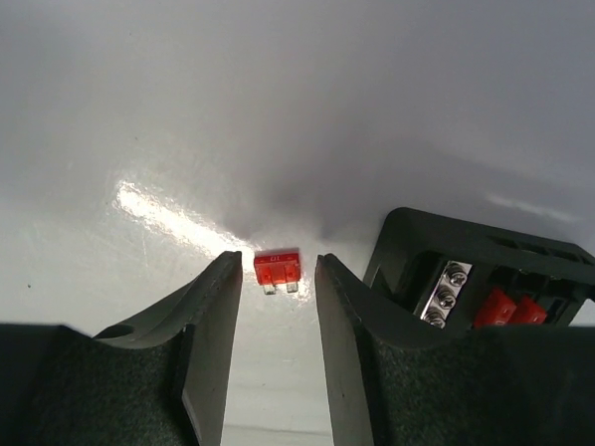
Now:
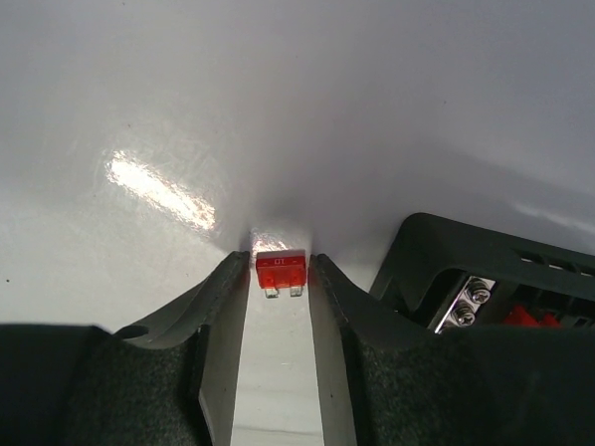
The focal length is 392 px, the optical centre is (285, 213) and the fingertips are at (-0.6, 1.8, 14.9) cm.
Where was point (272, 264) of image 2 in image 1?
[268, 261]
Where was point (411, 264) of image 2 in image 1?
[394, 252]
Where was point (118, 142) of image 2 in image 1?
[126, 154]
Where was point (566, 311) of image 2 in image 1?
[542, 292]
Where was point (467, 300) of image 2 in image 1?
[447, 284]
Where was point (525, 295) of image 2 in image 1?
[502, 278]
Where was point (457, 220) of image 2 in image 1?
[435, 213]
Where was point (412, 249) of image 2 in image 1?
[394, 239]
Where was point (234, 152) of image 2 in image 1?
[229, 159]
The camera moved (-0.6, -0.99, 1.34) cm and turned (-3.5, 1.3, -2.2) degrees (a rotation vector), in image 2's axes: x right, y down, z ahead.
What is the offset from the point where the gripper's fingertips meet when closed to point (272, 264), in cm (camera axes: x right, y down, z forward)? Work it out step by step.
In image 1: (268, 261)
Lens distortion: small
Corrected for the turn = (268, 261) rotated by (3.5, -1.3, 2.2) degrees = (258, 236)
Parallax in y = 236 - 264 = -28 px
Pixels from centre = 236 - 213 = 23 px
Depth = (focal length * move down - pixels from centre * move ahead) / parallax = (392 * (-0.99) - 23 * 1.34) / (-28) = (-388.08 - 30.82) / (-28) = -418.9 / (-28) = 15.0 cm
Right of the camera = (x - centre x) * depth / focal length = (272 - 285) * 15.0 / 392 = -0.5 cm
Down from the camera = (y - centre y) * depth / focal length = (264 - 213) * 15.0 / 392 = 2.0 cm
Offset = (right, down, depth) - fingertips = (-0.5, 2.0, 15.0) - (-0.6, 1.8, 14.9) = (0.1, 0.2, 0.1) cm
Is that point where the fingertips would close? yes
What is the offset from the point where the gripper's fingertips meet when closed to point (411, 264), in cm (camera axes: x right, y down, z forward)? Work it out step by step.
In image 1: (394, 252)
Lens distortion: small
Corrected for the turn = (394, 252) rotated by (3.5, -1.3, 2.2) degrees = (383, 232)
Parallax in y = 232 - 264 = -32 px
Pixels from centre = 232 - 213 = 19 px
Depth = (focal length * move down - pixels from centre * move ahead) / parallax = (392 * (-0.99) - 19 * 1.34) / (-32) = (-388.08 - 25.46) / (-32) = -413.54 / (-32) = 12.9 cm
Right of the camera = (x - centre x) * depth / focal length = (411 - 285) * 12.9 / 392 = 4.1 cm
Down from the camera = (y - centre y) * depth / focal length = (264 - 213) * 12.9 / 392 = 1.7 cm
Offset = (right, down, depth) - fingertips = (4.1, 1.7, 12.9) - (-0.6, 1.8, 14.9) = (4.7, -0.1, -2.0) cm
Is that point where the fingertips would close? maybe
